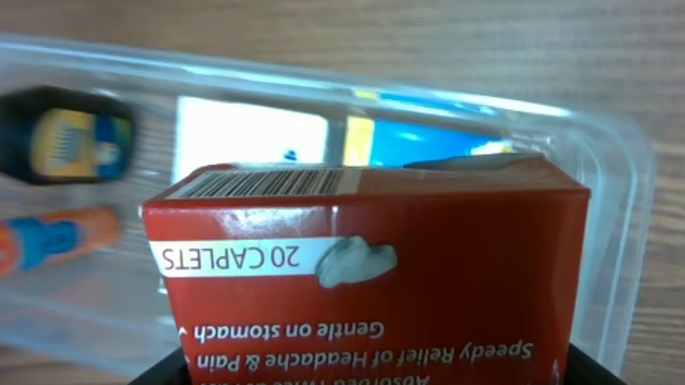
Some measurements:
From the lens, the spot at column 252, row 205 is about 0.067 meters away.
The camera sees the spot at column 409, row 59 at a depth of 0.275 meters.
The z-distance from the camera to the spot at column 382, row 339 is 0.072 meters.
The spot at column 606, row 282 and the spot at column 447, row 104 sit about 0.132 meters from each other.
The spot at column 447, row 104 sits 0.272 meters from the camera.
Measured point to point, the spot at column 258, row 207 and the spot at column 568, row 93 are 0.239 meters apart.
